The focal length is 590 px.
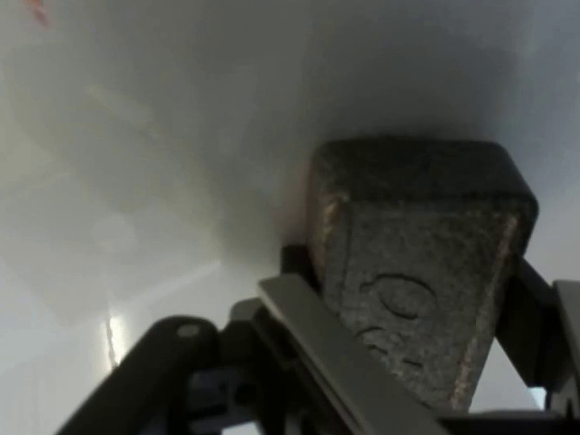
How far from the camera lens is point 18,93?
0.406ft

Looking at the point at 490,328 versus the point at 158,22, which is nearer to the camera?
the point at 158,22

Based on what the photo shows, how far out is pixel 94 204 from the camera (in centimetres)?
14.5

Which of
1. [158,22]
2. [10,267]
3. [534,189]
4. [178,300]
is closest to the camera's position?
[158,22]

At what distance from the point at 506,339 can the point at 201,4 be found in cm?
11.2

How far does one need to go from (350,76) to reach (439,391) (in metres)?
0.089

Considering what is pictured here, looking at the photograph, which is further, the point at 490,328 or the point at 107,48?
the point at 490,328

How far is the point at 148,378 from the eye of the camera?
99 millimetres

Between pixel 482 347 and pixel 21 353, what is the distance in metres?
0.125

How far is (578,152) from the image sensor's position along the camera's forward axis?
7.51 inches

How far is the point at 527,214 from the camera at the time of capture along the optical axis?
0.134 metres

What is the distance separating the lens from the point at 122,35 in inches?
4.86

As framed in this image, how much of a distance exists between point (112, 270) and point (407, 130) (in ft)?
0.292

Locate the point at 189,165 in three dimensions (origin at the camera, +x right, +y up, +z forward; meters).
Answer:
(-0.025, 0.013, 0.147)

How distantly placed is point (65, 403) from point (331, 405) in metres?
0.121

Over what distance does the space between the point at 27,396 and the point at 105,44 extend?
111mm

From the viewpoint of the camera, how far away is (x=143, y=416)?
90mm

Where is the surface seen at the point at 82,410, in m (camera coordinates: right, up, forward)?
(-0.032, -0.029, 0.091)

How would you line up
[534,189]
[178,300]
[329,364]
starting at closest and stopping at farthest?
1. [329,364]
2. [178,300]
3. [534,189]

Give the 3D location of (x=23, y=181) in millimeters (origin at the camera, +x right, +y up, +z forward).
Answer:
(-61, 8, 136)

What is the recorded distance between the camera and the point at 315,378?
9.8cm

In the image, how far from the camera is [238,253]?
169 millimetres

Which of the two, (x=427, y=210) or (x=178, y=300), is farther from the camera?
(x=178, y=300)
